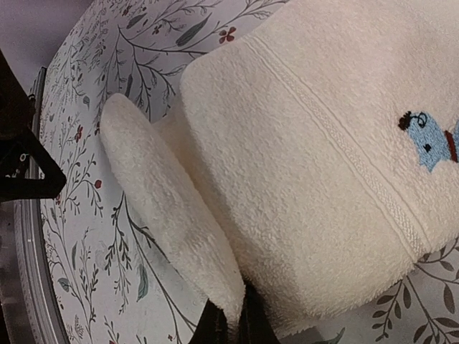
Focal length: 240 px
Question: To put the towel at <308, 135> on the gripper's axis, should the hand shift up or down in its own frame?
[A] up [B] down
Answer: A

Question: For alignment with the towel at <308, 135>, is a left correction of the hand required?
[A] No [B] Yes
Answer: A

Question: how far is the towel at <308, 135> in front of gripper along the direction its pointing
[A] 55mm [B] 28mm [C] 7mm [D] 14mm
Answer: B

